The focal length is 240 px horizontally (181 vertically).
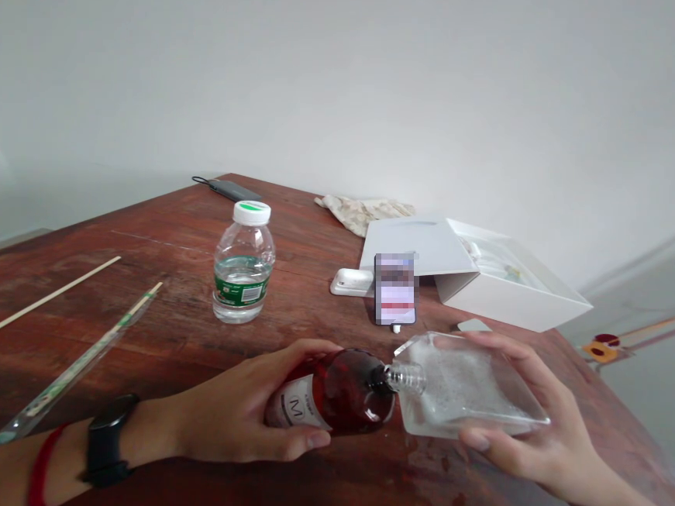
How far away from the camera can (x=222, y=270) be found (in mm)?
263

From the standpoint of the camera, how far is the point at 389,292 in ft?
1.303

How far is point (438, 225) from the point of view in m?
0.600

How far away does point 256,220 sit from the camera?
22.4 cm

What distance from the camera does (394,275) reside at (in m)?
0.403

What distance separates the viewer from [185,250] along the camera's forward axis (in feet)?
1.423

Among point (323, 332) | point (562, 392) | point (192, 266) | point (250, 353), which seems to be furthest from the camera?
point (192, 266)

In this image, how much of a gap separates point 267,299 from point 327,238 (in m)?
0.279

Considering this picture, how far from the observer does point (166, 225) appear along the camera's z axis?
0.481 meters

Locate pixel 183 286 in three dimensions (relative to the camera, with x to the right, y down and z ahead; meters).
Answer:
(-0.230, 0.067, 0.364)

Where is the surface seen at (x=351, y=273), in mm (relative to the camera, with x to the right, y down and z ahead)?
(24, 46, 405)

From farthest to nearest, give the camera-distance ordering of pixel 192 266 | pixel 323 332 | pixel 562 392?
pixel 192 266 → pixel 323 332 → pixel 562 392

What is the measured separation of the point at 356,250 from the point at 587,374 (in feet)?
1.683

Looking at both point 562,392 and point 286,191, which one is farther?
point 286,191

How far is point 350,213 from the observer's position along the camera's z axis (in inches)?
28.19

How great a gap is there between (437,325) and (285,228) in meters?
0.435

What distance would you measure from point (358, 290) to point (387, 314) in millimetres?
71

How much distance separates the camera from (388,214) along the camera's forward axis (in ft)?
2.497

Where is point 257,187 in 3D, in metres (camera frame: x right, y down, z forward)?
(-0.270, -0.298, 0.811)

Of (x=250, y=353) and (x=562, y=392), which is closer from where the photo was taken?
(x=562, y=392)

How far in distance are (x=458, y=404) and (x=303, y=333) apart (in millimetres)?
221

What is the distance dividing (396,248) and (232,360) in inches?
15.41
